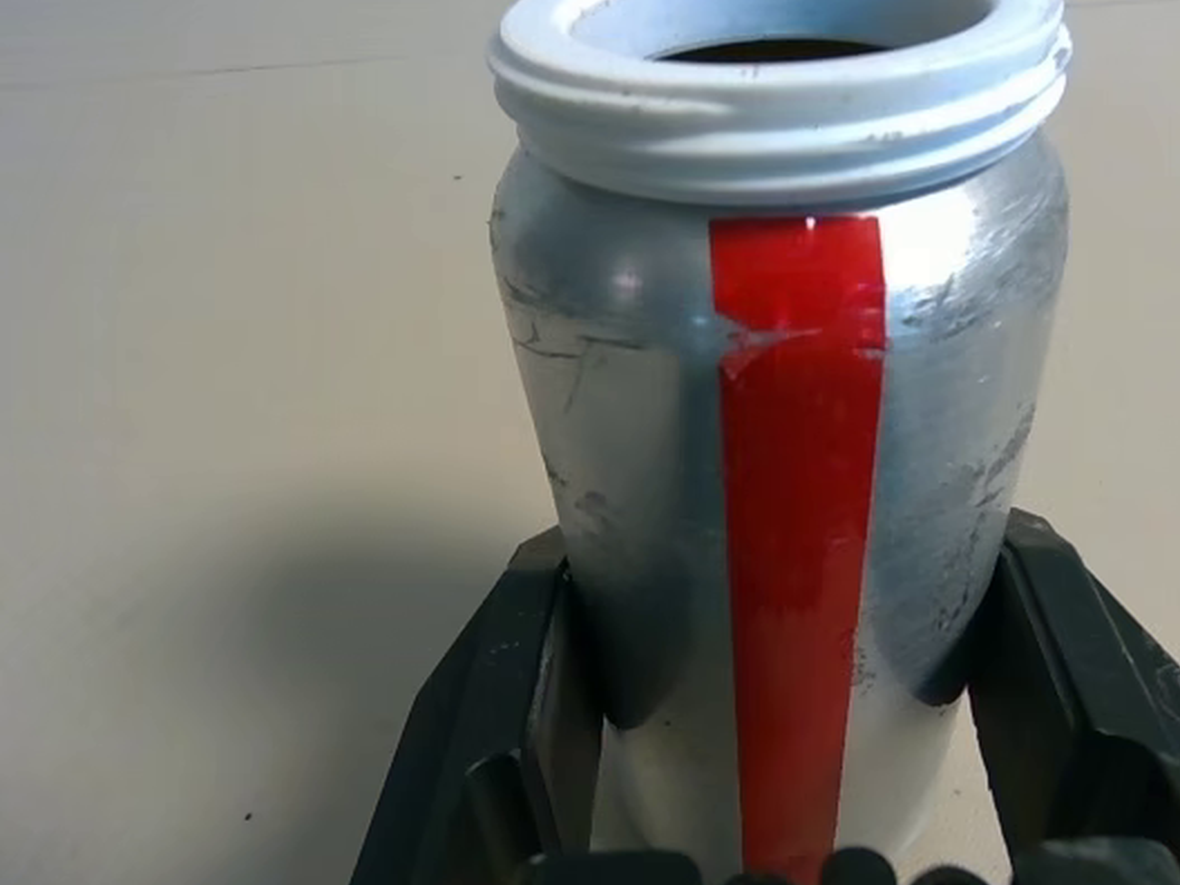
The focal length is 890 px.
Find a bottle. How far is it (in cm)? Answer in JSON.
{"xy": [778, 407], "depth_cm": 6.8}
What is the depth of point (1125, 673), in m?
0.081
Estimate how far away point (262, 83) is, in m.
0.300
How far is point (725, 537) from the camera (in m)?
0.078
